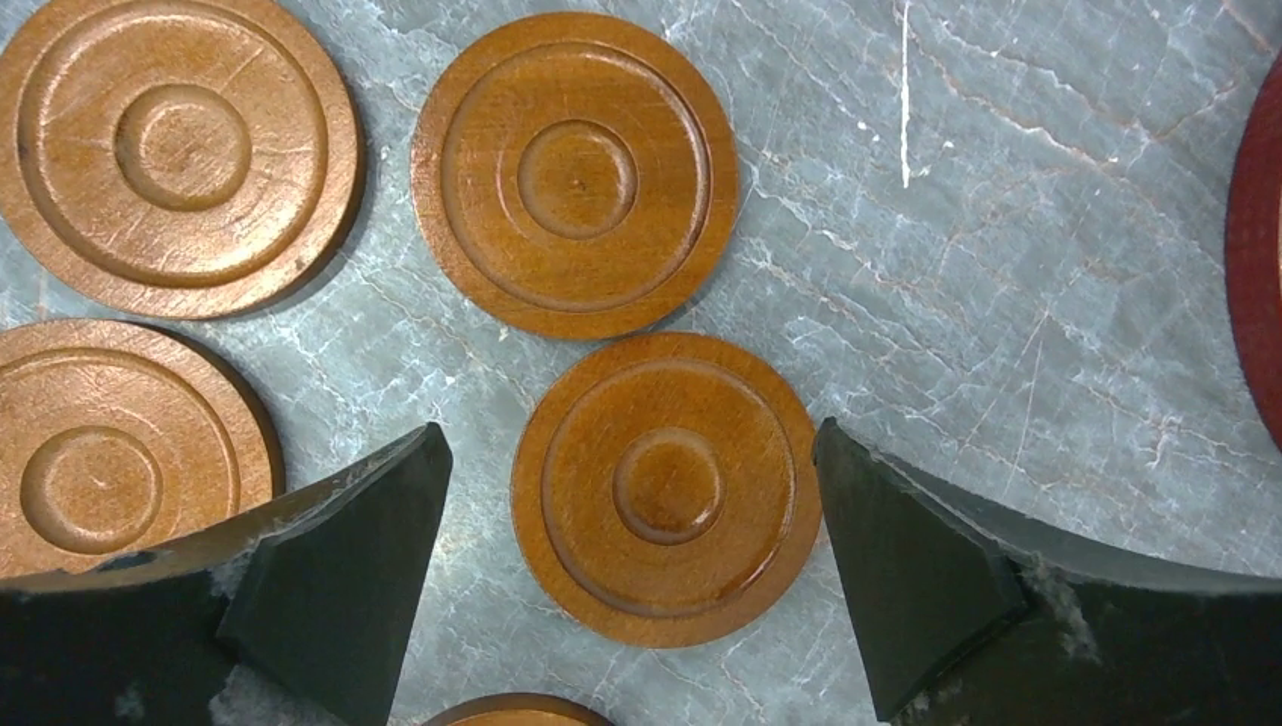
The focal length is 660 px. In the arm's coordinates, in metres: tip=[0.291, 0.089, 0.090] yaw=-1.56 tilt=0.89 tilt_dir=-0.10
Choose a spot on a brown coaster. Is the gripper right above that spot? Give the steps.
Brown coaster: pixel (576, 173)
Where the gripper would land: (603, 413)
Error right in the image ~ -0.009 m
Error up in the image ~ 0.082 m
Image right, in the arm's axes = (cos(yaw), sin(yaw)) = (cos(-1.56), sin(-1.56)) = (0.011, -1.000)
Image up, in the arm's axes = (-sin(yaw), cos(yaw)) = (1.000, 0.011)
Move = error right * image right + error up * image up = -0.009 * (0.011, -1.000) + 0.082 * (1.000, 0.011) = (0.082, 0.010) m
Target = tip + move = (0.291, 0.089) + (0.082, 0.010) = (0.373, 0.099) m
Length of the move = sqrt(0.082**2 + 0.010**2) = 0.083 m
Lined up (within 0.02 m)? 0.083 >= 0.02, so no
